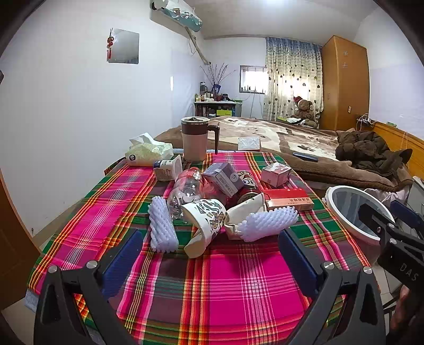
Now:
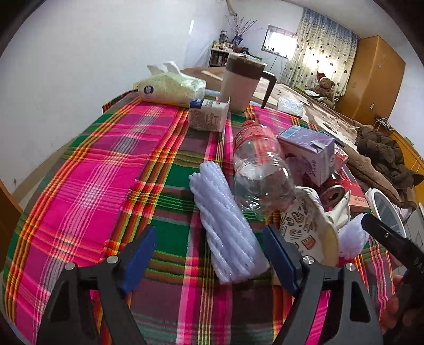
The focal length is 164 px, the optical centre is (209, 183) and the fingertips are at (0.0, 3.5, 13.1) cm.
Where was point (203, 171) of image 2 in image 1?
[153, 201]
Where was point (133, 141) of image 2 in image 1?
[123, 192]
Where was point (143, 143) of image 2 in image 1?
[128, 193]
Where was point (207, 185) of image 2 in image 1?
[153, 208]
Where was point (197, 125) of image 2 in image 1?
[161, 178]
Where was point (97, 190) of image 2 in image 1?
[102, 218]
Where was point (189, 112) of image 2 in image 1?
[155, 170]
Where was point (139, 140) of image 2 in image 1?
[126, 192]
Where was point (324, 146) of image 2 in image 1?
[219, 170]
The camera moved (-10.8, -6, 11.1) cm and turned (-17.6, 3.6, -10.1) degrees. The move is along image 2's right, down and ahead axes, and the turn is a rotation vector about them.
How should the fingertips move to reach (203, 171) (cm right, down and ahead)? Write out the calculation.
Match in image 1: (153, 201)
Lens distortion: too large to triangulate
Estimated depth ~ 15.4 cm
Right of the camera = (x - centre x) * depth / focal length = (203 - 209) * 15.4 / 164 = -0.6 cm
Down from the camera = (y - centre y) * depth / focal length = (171 - 183) * 15.4 / 164 = -1.1 cm
From the fingertips = (right, down, depth) - fingertips = (-0.6, -1.1, 15.4) - (0.0, 3.5, 13.1) = (-0.6, -4.6, 2.3) cm
Would closing now pinch that exact spot? no
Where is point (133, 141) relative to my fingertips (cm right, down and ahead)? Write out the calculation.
Match in image 1: (123, 192)
Lens distortion: too large to triangulate
Estimated depth ~ 20.7 cm
Right of the camera ~ -10.7 cm
Down from the camera ~ -5.9 cm
From the fingertips = (right, down, depth) - fingertips = (-10.7, -5.9, 20.7) - (0.0, 3.5, 13.1) = (-10.7, -9.4, 7.6) cm
Would closing now pinch that exact spot? no
